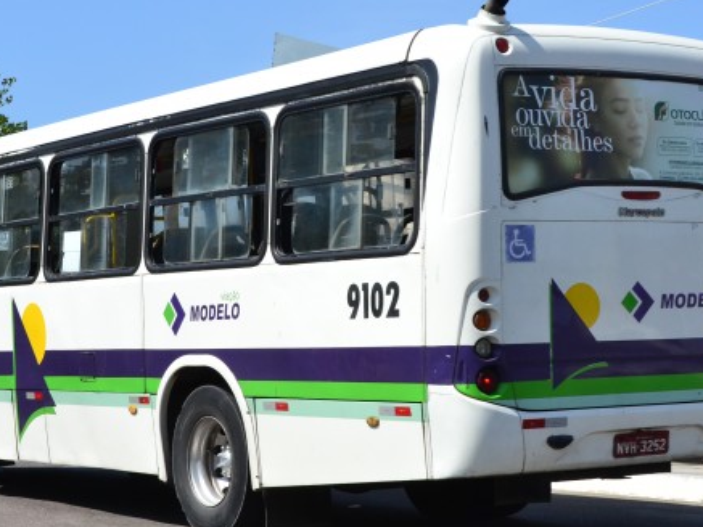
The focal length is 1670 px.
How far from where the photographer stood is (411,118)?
10.0 metres

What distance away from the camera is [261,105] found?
1138 cm

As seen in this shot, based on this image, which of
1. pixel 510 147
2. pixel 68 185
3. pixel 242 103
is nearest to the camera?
pixel 510 147

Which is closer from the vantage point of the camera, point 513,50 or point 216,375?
point 513,50

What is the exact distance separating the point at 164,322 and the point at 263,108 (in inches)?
75.6

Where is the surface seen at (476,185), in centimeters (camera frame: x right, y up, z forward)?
(72, 45, 963)

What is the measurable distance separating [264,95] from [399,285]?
6.88ft

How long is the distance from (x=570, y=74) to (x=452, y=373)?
6.52ft

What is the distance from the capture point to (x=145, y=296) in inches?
494

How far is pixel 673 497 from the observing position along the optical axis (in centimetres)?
1527

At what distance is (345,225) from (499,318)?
1.33 m

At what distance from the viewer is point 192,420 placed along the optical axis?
39.1ft

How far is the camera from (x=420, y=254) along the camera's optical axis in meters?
9.80

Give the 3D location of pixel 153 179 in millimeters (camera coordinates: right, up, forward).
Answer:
(-1489, 636, 12576)

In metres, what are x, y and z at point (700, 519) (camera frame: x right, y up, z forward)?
(2.73, -2.01, 13.18)

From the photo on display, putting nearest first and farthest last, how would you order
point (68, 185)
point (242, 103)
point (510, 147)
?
point (510, 147) → point (242, 103) → point (68, 185)

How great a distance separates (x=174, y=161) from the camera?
12354mm

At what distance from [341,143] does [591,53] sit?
5.37ft

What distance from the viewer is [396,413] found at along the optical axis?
995 centimetres

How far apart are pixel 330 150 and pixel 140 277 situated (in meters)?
2.63

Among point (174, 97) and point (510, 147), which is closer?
point (510, 147)

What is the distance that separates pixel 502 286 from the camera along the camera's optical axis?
966 centimetres

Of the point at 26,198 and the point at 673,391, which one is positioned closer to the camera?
the point at 673,391
